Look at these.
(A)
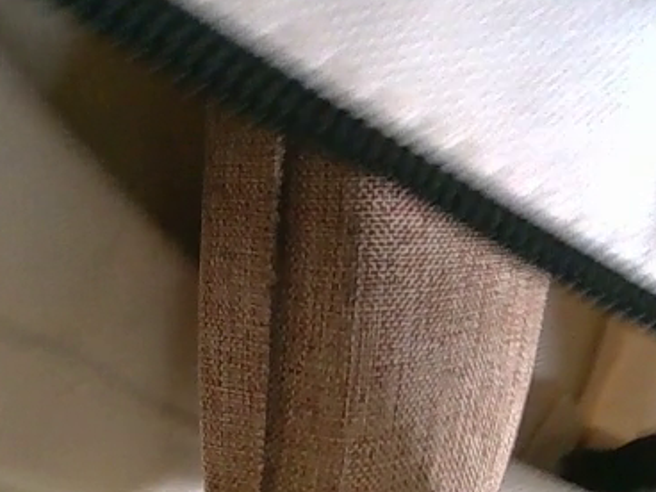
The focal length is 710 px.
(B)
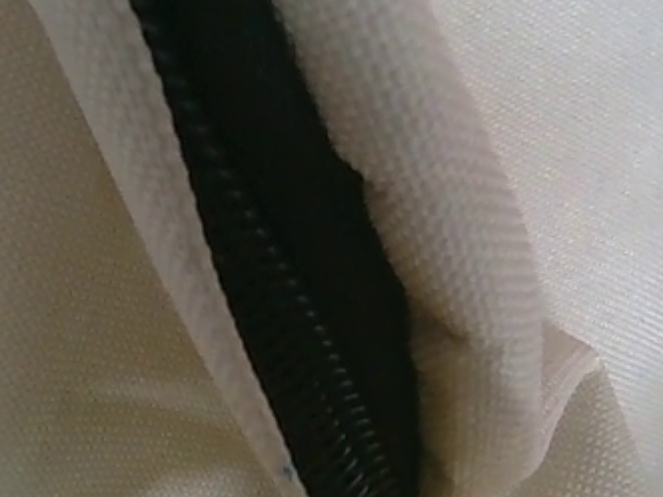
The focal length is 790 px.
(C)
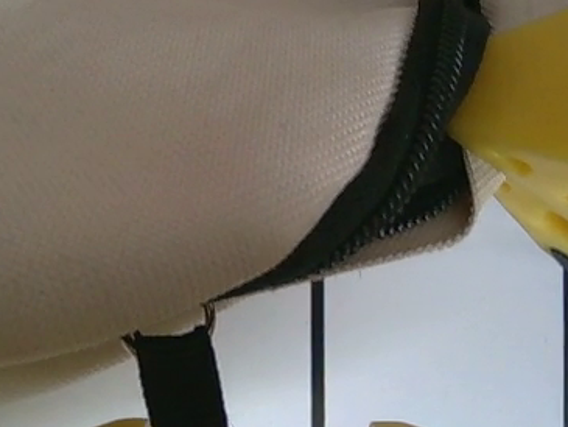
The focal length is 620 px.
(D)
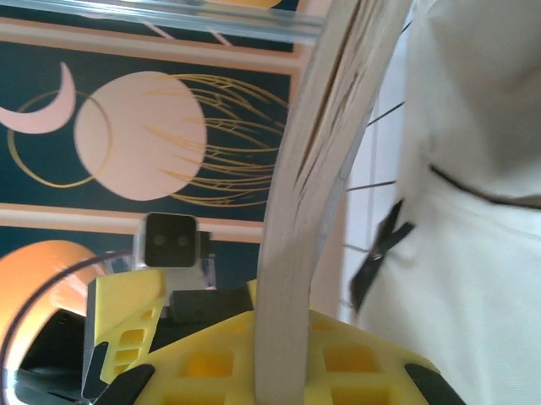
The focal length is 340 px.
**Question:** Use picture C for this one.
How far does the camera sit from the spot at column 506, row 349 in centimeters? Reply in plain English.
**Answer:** Looks like 18.9 centimeters.

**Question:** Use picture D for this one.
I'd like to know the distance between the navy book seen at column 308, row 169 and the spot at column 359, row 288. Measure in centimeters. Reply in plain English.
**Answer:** roughly 32.2 centimeters

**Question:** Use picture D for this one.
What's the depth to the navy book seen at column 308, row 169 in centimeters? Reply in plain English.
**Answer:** Maybe 5.8 centimeters.

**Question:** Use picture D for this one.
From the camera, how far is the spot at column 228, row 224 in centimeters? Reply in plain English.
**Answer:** Estimated at 67.0 centimeters.

